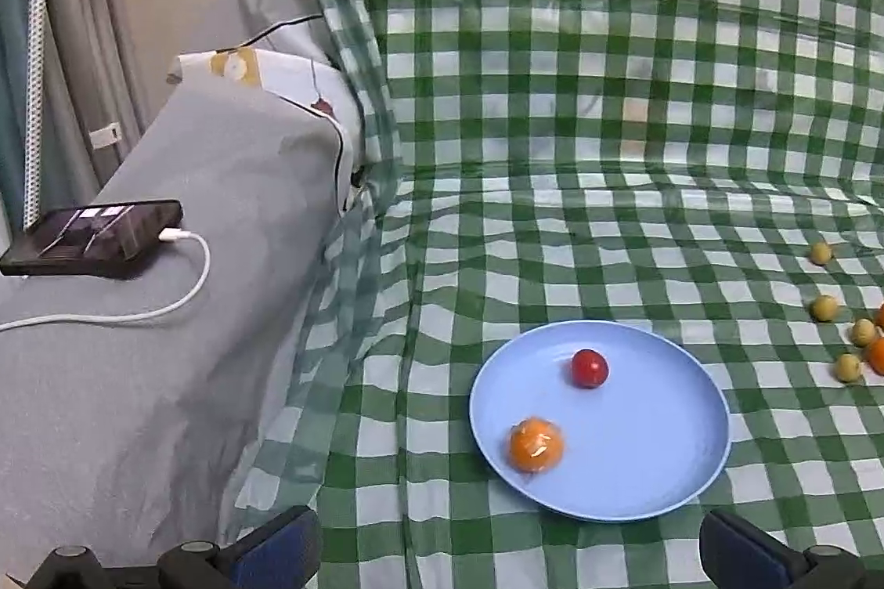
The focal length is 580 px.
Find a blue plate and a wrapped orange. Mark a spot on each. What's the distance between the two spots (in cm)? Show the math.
Blue plate: at (676, 468), depth ≈ 41.2 cm
Wrapped orange: at (536, 444), depth ≈ 39.3 cm
Difference in the image plane ≈ 10.6 cm
Depth difference = 41.2 − 39.3 = 1.9 cm
Straight-line distance = √(difference in the image plane² + depth difference²) = √(10.6² + 1.9²) = 10.8 cm
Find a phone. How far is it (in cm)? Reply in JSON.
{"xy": [92, 238], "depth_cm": 32.0}
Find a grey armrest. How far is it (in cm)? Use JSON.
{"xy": [101, 412], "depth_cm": 26.1}
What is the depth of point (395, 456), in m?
0.415
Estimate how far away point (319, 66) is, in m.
0.603
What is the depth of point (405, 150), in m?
0.693
